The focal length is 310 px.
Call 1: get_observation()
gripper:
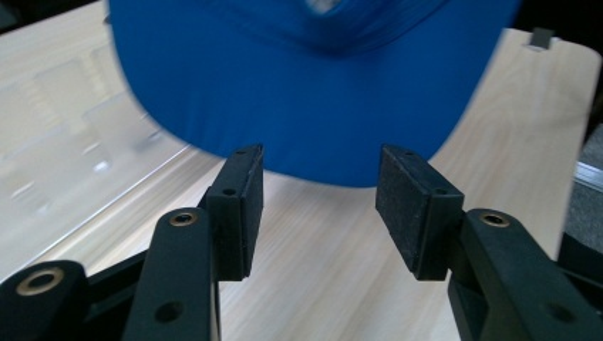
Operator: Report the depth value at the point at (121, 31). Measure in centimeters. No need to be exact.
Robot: 16
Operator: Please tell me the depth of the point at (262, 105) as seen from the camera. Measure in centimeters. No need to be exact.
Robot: 18
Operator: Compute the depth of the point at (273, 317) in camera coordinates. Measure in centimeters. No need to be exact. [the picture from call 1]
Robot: 16
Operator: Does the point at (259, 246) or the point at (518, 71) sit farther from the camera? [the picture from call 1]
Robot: point at (518, 71)
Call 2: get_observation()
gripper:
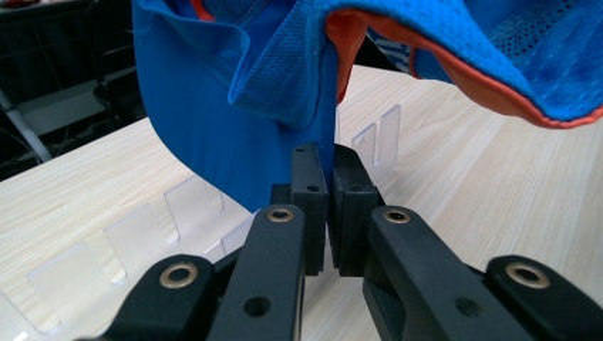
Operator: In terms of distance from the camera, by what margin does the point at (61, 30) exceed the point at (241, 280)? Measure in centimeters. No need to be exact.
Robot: 115
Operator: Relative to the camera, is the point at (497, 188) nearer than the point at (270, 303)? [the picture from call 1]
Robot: No.
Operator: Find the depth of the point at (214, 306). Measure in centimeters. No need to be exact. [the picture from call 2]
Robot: 6
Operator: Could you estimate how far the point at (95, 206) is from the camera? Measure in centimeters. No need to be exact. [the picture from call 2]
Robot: 30
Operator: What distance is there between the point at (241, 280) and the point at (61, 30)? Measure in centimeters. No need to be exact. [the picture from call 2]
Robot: 159
